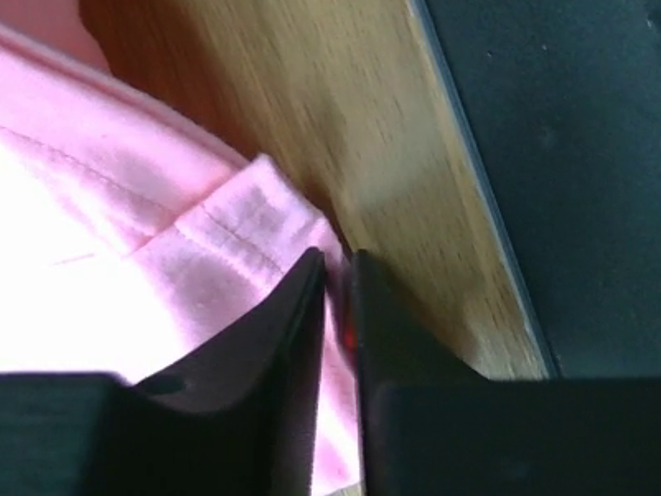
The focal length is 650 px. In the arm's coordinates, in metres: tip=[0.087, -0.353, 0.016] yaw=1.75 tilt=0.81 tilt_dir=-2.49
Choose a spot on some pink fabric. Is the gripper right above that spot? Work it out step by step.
Pink fabric: pixel (33, 218)
Going straight down, the gripper lands at: (344, 248)
Error right in the picture ~ -0.102 m
Error up in the picture ~ -0.003 m
Picture right, in the arm's axes = (cos(yaw), sin(yaw)) = (cos(1.75), sin(1.75)) = (-0.178, 0.984)
Picture up, in the arm's axes = (-sin(yaw), cos(yaw)) = (-0.984, -0.178)
Move = error right * picture right + error up * picture up = -0.102 * (-0.178, 0.984) + (-0.003) * (-0.984, -0.178) = (0.021, -0.100) m
New position = tip + move = (0.087, -0.353) + (0.021, -0.100) = (0.108, -0.453) m
Distance to move = sqrt(0.021**2 + (-0.100)**2) = 0.102 m
Lined up (within 0.02 m)? 0.102 >= 0.02, so no
